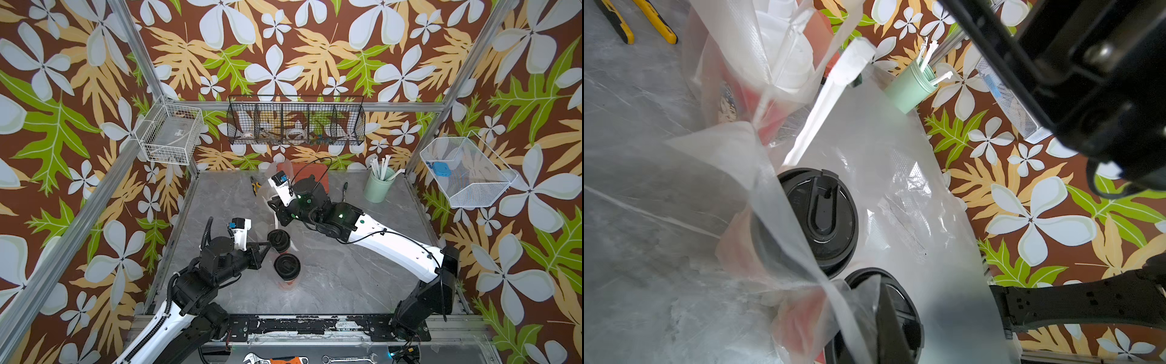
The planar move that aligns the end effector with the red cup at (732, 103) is 147mm to the left and 59mm up.
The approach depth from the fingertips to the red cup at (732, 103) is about 160mm.
